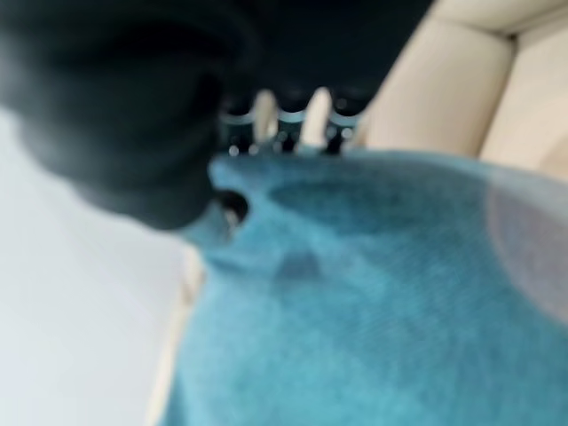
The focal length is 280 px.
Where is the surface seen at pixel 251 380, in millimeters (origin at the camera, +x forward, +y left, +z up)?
(89, 6, -49)

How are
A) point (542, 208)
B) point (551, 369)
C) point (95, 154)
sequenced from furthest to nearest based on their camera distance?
point (542, 208) → point (551, 369) → point (95, 154)

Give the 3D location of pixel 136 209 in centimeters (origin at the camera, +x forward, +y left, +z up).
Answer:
(6.5, 3.1, 0.4)

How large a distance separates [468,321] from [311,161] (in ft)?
0.257

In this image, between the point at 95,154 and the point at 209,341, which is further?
the point at 209,341

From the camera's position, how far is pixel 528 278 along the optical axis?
94 millimetres

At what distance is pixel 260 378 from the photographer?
8.9 cm

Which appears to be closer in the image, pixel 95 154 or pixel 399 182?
pixel 95 154

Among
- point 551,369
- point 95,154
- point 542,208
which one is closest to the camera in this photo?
point 95,154

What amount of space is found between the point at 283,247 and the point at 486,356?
69 millimetres

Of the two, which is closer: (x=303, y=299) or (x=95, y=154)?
(x=95, y=154)

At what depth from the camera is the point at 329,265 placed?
0.097m

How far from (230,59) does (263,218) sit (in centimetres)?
5.9

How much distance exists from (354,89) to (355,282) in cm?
6.0

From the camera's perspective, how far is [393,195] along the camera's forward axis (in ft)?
0.357

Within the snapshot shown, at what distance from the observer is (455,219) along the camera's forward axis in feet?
0.340

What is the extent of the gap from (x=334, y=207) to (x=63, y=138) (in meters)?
0.081

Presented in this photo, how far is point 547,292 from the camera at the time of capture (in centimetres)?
9.2

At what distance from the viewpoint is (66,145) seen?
0.163ft

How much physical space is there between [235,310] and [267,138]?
96 millimetres

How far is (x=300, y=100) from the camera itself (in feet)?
0.356

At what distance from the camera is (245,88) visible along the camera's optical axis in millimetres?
71

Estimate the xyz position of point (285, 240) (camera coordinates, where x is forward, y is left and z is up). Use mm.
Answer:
(103, -5, -5)
